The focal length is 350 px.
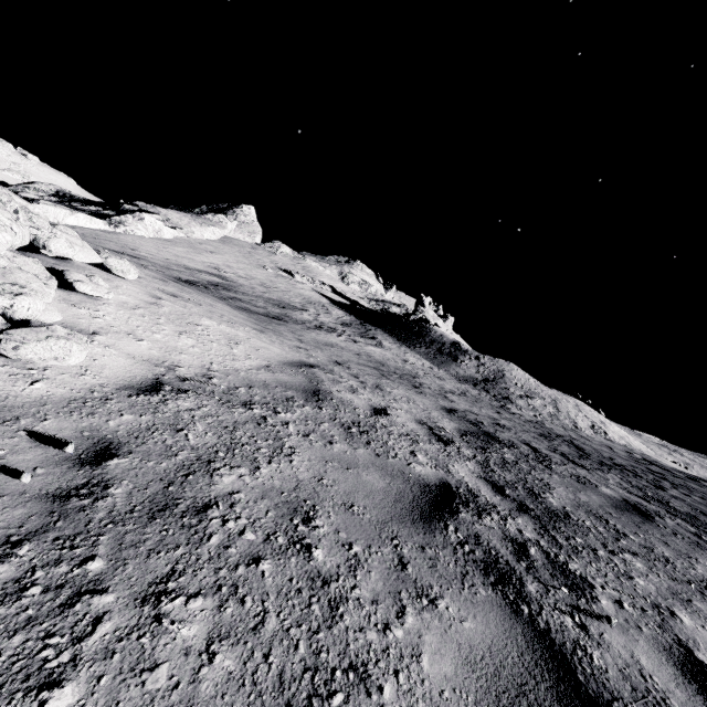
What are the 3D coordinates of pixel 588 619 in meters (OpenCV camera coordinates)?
(1.60, 1.81, 2.40)

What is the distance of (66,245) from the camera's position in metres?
4.65

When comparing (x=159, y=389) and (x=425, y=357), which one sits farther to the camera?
(x=425, y=357)

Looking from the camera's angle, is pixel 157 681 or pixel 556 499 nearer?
pixel 157 681

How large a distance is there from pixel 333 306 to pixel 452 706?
34.6 m

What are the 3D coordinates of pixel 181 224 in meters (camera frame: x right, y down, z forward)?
(-17.39, -13.03, 35.78)

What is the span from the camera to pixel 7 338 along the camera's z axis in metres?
2.75

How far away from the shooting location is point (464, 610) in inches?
82.4

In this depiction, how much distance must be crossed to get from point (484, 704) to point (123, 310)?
17.4 ft

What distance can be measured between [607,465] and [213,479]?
10220 millimetres

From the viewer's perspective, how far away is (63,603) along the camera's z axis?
1.42 meters

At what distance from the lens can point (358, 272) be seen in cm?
5753

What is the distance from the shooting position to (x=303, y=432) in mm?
3785

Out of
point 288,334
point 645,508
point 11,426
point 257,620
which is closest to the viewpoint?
point 257,620

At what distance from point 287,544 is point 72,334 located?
2.83 m

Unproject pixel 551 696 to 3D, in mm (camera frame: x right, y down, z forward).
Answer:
(974, 1685, 1736)

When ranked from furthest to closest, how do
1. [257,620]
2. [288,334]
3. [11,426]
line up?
[288,334]
[11,426]
[257,620]

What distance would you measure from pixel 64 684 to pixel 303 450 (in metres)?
2.27

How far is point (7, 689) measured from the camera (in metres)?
1.12

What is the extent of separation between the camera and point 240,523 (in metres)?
2.18

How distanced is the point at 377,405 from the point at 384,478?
264 cm

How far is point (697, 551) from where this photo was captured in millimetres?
4352

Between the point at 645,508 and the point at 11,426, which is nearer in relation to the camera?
the point at 11,426
